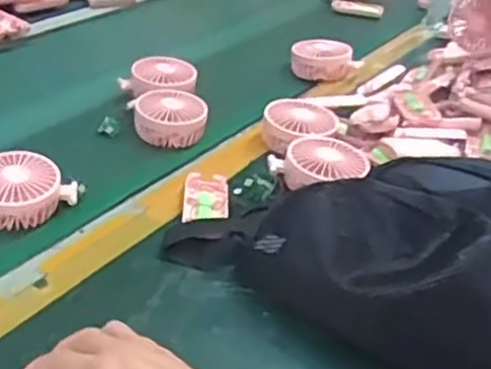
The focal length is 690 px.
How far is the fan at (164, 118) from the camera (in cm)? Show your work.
Endpoints: (133, 117), (208, 117)
Physical span ≈ 9.2 cm
Span in the image = 208 - 133 = 75 px
Depth = focal length * physical span / span in the image = 690 * 9.2 / 75 = 84.6 cm
